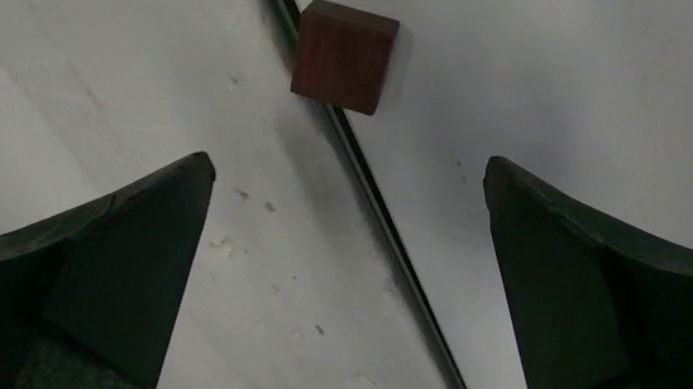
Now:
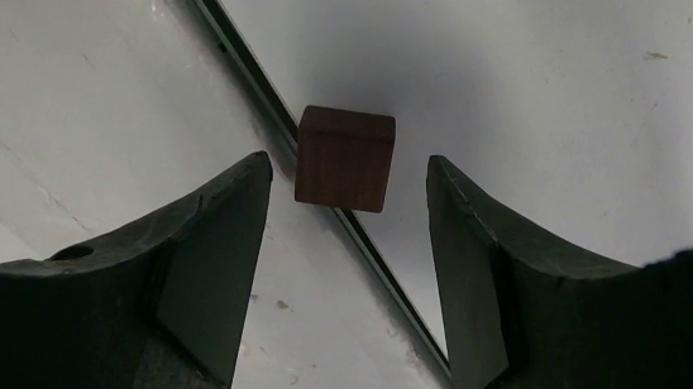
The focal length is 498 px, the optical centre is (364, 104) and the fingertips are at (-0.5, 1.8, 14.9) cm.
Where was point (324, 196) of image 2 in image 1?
[318, 89]
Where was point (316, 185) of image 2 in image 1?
[312, 75]
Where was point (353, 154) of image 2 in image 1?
[350, 46]
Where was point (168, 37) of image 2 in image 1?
out of view
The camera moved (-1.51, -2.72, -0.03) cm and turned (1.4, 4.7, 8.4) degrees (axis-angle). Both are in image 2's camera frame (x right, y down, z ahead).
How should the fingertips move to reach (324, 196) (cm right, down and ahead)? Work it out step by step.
In image 1: (318, 89)
Lens distortion: small
Corrected for the turn = (318, 89) rotated by (-1.4, -4.7, -8.4) degrees = (276, 111)
Disparity in y = 111 - 196 = -85 px
Pixels from centre = 111 - 104 = 7 px
Depth = (focal length * move down - pixels from centre * move ahead) / disparity = (498 * (-2.72) - 7 * (-0.03)) / (-85) = (-1354.56 - (-0.21)) / (-85) = -1354.35 / (-85) = 15.9 cm
Right of the camera = (x - centre x) * depth / focal length = (324 - 364) * 15.9 / 498 = -1.3 cm
Down from the camera = (y - centre y) * depth / focal length = (196 - 104) * 15.9 / 498 = 2.9 cm
Offset = (right, down, depth) - fingertips = (-1.3, 2.9, 15.9) - (-0.5, 1.8, 14.9) = (-0.8, 1.1, 1.0) cm
Between the fingers? maybe
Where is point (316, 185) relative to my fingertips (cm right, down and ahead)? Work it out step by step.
In image 1: (312, 75)
Lens distortion: small
Corrected for the turn = (312, 75) rotated by (-1.4, -4.7, -8.4) degrees = (268, 98)
Disparity in y = 98 - 185 = -87 px
Pixels from centre = 98 - 104 = -6 px
Depth = (focal length * move down - pixels from centre * move ahead) / disparity = (498 * (-2.72) - (-6) * (-0.03)) / (-87) = (-1354.56 - 0.18) / (-87) = -1354.74 / (-87) = 15.6 cm
Right of the camera = (x - centre x) * depth / focal length = (316 - 364) * 15.6 / 498 = -1.5 cm
Down from the camera = (y - centre y) * depth / focal length = (185 - 104) * 15.6 / 498 = 2.5 cm
Offset = (right, down, depth) - fingertips = (-1.5, 2.5, 15.6) - (-0.5, 1.8, 14.9) = (-1.0, 0.7, 0.7) cm
Between the fingers? yes
